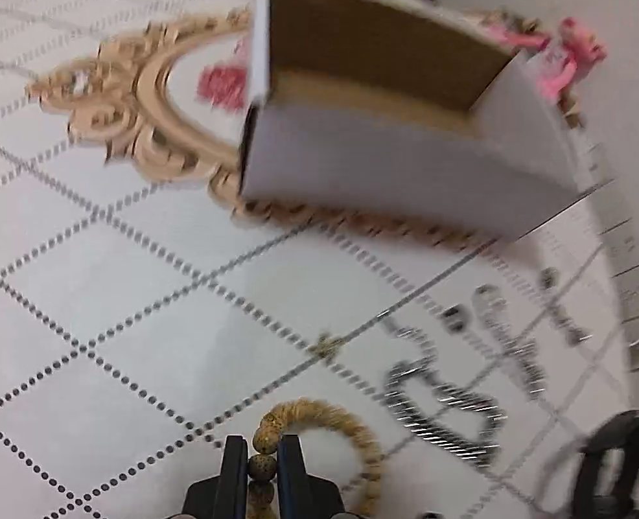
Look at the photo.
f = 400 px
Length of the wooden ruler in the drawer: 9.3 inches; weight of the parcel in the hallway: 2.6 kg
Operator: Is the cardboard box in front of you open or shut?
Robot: The box is open.
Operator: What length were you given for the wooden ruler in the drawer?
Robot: 9.3 inches
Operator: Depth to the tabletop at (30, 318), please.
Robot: 145 millimetres.
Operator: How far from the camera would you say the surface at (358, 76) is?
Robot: 254 millimetres.
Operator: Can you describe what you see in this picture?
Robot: A beaded bracelet is at the tips of my dark gripper, with silver chains, small trinkets, an open cardboard box and an ornate gold-coloured frame-like piece on a white surface patterned with dotted diagonal lines.
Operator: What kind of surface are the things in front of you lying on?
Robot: A white surface with crossing dotted lines
